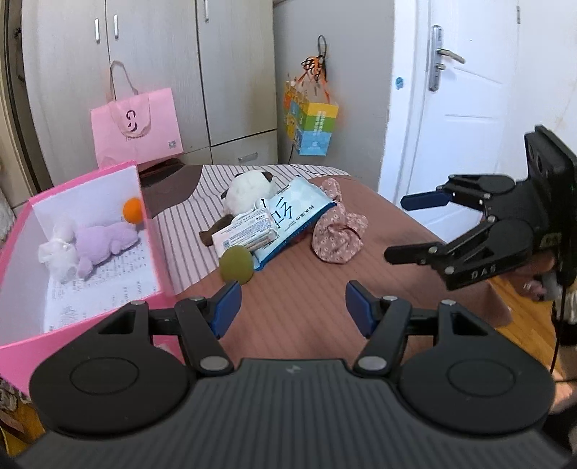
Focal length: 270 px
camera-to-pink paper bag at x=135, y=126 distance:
769 millimeters
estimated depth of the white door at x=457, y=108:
784 millimeters
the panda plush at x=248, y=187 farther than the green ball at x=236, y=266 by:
75 millimeters
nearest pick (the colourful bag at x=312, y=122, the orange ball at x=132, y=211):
the orange ball
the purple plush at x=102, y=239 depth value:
316 millimeters
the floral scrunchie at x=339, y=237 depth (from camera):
332 millimeters
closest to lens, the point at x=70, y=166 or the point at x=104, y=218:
the point at x=104, y=218
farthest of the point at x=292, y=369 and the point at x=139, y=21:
the point at x=139, y=21
